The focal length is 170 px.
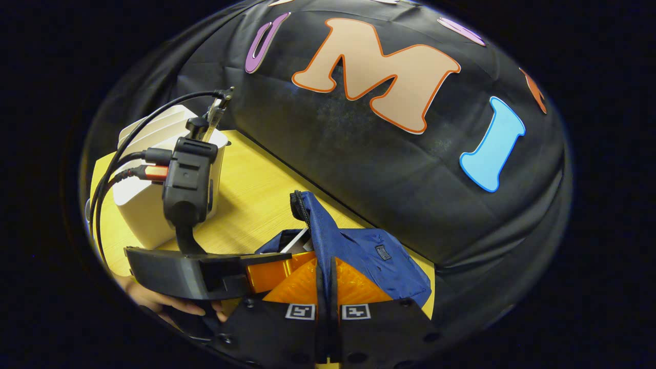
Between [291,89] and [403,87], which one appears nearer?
[403,87]

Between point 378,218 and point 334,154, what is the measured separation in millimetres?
286

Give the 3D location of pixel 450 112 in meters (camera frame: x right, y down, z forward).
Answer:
(0.299, -0.215, 0.283)

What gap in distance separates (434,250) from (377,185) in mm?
394

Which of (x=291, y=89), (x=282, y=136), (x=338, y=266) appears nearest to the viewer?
(x=338, y=266)

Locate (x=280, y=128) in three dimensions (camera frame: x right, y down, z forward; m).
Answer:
(-0.168, -0.237, 0.515)

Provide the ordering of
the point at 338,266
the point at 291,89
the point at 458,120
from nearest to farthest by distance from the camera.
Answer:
the point at 338,266, the point at 458,120, the point at 291,89

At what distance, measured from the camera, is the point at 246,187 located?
428 mm

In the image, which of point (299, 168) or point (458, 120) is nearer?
point (458, 120)

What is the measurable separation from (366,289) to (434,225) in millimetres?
499

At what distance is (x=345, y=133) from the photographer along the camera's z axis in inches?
17.17

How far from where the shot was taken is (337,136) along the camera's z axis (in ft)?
1.485

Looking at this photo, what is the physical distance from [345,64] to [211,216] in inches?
20.19

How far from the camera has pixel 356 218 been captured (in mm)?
587

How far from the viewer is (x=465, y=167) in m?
0.340

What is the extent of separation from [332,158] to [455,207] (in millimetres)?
433

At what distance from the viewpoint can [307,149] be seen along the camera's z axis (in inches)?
20.51

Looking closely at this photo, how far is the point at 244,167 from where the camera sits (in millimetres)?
487

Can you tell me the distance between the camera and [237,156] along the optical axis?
1.659ft

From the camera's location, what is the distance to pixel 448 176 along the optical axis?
1.231 ft

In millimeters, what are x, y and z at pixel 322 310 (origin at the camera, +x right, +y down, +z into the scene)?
(-4, 76, 67)

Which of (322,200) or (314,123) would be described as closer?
(314,123)

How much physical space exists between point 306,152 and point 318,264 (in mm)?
464
